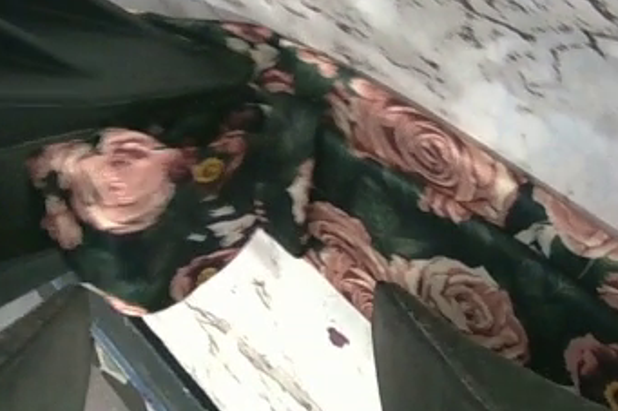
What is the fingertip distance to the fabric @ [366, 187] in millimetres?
37 mm.
